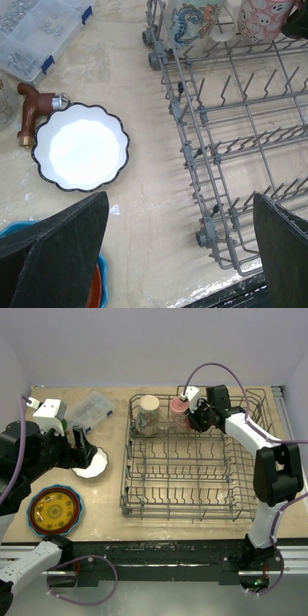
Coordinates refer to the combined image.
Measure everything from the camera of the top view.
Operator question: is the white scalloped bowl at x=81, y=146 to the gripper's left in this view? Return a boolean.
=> true
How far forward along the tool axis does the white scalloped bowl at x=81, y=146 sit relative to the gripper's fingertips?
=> approximately 23.4 cm
